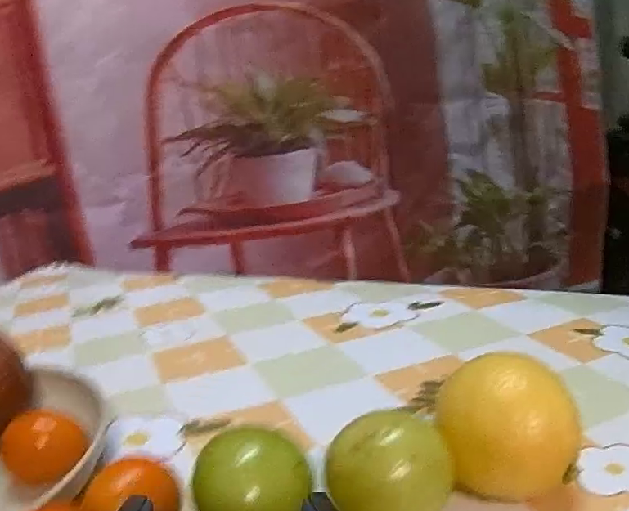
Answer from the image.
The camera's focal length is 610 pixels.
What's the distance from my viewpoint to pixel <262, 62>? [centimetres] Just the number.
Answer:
94.3
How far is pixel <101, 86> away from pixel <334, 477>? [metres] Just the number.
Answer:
0.814
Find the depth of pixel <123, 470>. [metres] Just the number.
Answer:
0.211
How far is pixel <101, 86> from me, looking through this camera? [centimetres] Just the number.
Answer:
86.7
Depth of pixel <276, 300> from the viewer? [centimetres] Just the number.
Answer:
48.7
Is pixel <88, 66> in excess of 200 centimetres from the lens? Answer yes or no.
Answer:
no
